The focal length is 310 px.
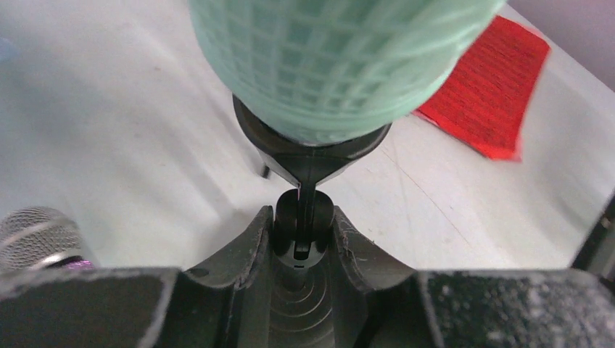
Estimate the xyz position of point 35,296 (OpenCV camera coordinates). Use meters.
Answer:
(-0.029, 0.013, 0.033)

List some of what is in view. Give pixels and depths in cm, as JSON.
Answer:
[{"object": "mint microphone", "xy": [341, 65], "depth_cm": 5.4}]

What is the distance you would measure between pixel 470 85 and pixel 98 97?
456 mm

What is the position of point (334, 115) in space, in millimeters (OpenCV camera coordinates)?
(6, -13, 68)

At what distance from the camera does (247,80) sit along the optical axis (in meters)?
0.066

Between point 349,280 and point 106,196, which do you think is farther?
point 106,196

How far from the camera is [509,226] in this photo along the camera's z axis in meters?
0.352

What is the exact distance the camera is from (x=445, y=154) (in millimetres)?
375

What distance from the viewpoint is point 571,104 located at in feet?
1.539

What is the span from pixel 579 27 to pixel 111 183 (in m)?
0.737

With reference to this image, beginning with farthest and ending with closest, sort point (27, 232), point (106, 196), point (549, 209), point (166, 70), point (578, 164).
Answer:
point (578, 164), point (549, 209), point (166, 70), point (106, 196), point (27, 232)

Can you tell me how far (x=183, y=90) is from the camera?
1.093ft

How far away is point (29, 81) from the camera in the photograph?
0.300 metres

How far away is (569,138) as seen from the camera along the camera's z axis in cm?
43.6

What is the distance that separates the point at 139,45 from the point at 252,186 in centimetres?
21.0

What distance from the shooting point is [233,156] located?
0.313 metres

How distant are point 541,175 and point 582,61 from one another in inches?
12.37

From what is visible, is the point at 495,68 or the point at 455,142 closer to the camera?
the point at 455,142
